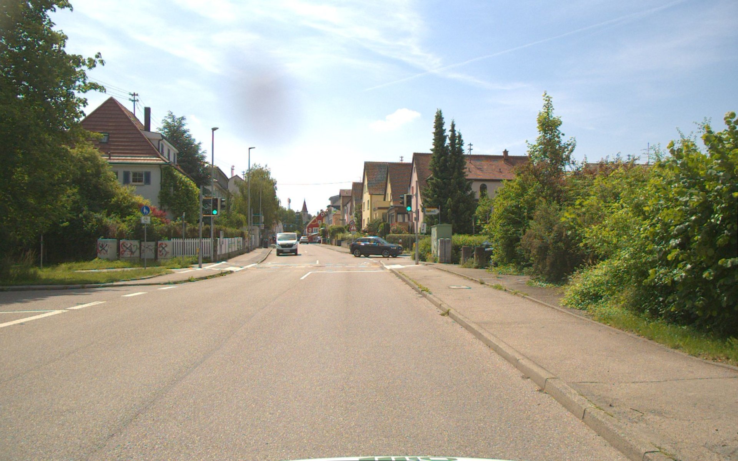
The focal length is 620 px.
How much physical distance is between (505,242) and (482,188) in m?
49.2

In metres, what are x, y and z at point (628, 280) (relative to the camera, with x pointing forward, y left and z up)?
(9.91, -4.05, -0.81)

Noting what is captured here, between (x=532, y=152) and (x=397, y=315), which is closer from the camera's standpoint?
(x=397, y=315)

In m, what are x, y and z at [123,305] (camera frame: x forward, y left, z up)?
(13.72, 5.56, -1.66)

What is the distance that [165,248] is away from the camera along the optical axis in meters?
38.0

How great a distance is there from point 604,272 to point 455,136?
4771 cm

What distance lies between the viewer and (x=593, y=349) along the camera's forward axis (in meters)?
7.56

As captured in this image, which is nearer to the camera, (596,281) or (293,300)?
(596,281)

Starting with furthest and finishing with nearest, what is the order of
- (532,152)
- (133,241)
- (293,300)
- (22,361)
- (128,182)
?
1. (128,182)
2. (133,241)
3. (532,152)
4. (293,300)
5. (22,361)

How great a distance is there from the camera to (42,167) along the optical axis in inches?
840

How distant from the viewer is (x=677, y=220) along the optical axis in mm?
8463

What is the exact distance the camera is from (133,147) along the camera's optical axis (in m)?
51.1

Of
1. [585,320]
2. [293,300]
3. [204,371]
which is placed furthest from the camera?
[293,300]

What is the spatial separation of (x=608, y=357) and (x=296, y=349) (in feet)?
12.9

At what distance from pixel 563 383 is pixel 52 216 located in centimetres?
1976

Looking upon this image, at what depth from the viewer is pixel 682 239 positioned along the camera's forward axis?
850 cm

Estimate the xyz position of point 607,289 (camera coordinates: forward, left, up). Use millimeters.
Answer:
(11366, -4264, -1093)

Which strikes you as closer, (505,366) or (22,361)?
(505,366)

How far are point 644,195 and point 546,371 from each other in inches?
190

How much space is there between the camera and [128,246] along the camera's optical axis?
37.8m

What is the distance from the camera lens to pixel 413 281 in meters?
19.7

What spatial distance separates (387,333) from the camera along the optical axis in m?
9.59

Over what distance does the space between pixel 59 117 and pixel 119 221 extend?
19.4 meters
